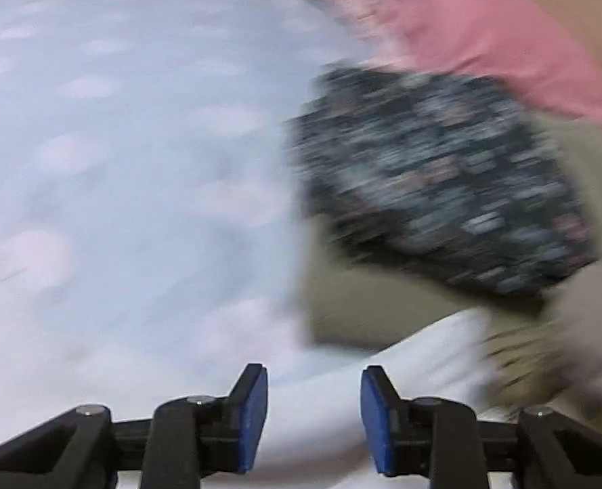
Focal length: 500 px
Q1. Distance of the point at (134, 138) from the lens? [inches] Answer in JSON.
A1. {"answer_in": 20}

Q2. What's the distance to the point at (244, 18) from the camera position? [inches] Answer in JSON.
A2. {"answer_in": 34}

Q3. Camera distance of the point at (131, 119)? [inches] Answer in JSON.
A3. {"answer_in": 21}

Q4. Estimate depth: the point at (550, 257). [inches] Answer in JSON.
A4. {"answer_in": 14}

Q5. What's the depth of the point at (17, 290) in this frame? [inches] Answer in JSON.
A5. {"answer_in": 13}

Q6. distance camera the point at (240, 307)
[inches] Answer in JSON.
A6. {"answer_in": 14}

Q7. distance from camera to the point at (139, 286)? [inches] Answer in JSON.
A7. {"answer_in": 14}

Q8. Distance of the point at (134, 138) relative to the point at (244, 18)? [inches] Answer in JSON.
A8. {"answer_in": 18}

